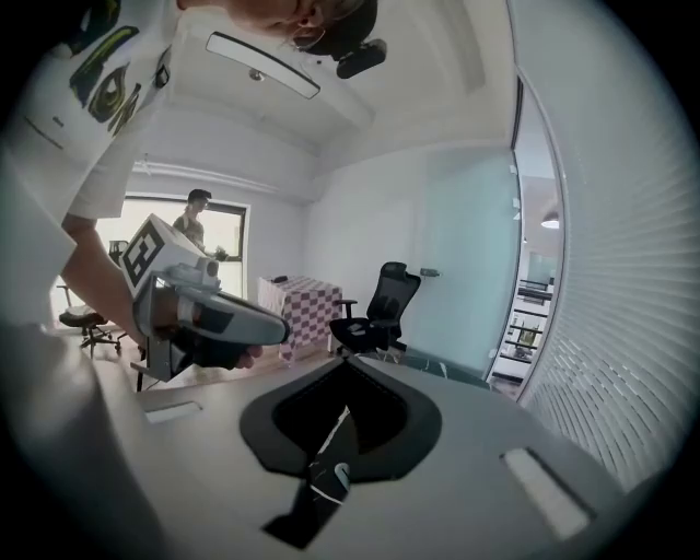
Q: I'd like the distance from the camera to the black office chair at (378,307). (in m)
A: 1.718 m
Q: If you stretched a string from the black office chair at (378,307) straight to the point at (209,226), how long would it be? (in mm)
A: 2972 mm
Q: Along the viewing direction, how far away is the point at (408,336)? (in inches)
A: 71.5 in
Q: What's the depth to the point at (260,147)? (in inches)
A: 83.5 in
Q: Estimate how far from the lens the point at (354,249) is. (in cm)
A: 227.1 cm
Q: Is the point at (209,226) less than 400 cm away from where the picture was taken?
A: yes
